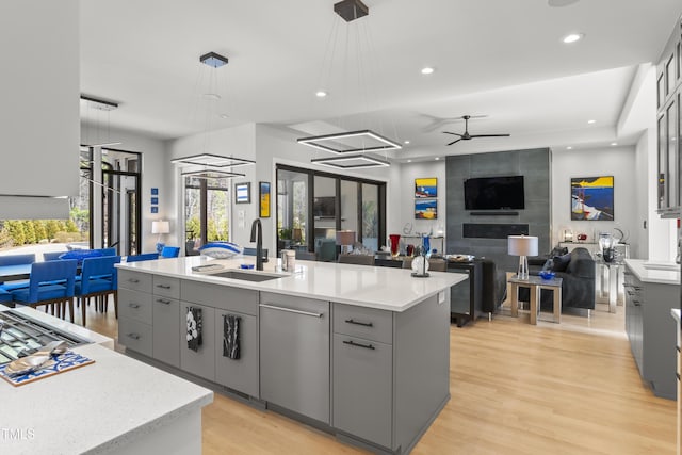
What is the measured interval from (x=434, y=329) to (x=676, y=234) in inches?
211

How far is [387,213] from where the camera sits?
10000 mm

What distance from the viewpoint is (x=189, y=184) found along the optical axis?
7.41m

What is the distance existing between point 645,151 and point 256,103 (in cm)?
651

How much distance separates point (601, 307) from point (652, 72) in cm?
334

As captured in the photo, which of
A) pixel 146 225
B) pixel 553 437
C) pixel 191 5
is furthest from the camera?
pixel 146 225

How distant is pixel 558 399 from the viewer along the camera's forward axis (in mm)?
2795

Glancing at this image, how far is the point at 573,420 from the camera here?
8.21 feet

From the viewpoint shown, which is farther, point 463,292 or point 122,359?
point 463,292

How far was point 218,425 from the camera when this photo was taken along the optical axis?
8.05 ft

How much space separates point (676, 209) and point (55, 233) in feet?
26.0

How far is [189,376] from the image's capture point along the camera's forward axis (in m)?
3.04

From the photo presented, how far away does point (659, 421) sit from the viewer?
8.13 feet

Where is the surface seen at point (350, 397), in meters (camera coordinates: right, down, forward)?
(0.05, 0.97, 2.16)

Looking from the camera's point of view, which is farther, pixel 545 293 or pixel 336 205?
pixel 336 205

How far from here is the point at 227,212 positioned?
6777 millimetres

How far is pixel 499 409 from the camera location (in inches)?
104

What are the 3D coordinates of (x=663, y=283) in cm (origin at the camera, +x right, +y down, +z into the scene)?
(238, 42, 278)

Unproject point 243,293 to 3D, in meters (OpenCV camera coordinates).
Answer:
(-0.68, 0.46, 2.62)

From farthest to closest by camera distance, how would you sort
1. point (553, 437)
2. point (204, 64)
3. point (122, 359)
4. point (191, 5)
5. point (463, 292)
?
point (463, 292) > point (204, 64) > point (191, 5) > point (553, 437) > point (122, 359)

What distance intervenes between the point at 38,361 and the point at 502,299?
17.7 feet

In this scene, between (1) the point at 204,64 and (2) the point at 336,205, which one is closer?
(1) the point at 204,64

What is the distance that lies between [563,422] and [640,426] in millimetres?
470
